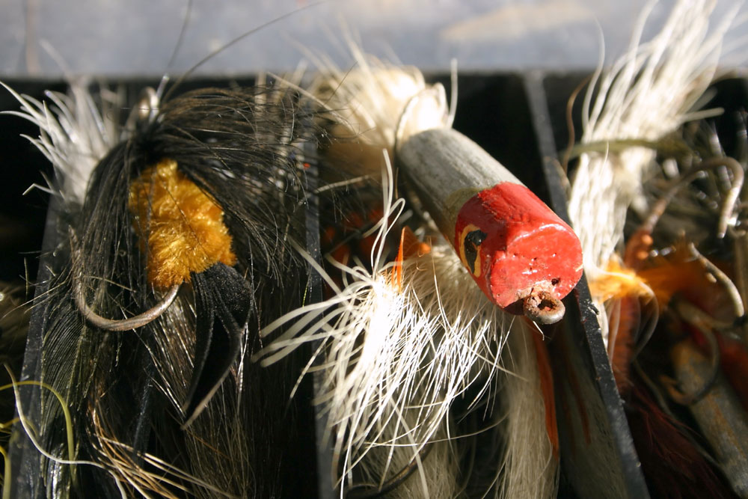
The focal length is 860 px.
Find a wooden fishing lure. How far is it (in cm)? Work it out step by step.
Pixel: (494, 224)
Edges: (416, 134), (562, 315)
Apparent size = sqrt((562 - 416)**2 + (315 - 134)**2) = 233 px
Actual size ~ 2.6 cm
Depth = focal length * actual size / apparent size = 860 * 2.6 / 233 = 9.6 cm
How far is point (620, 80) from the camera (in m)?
0.134
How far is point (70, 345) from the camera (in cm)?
10.5
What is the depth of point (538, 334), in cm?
11.1
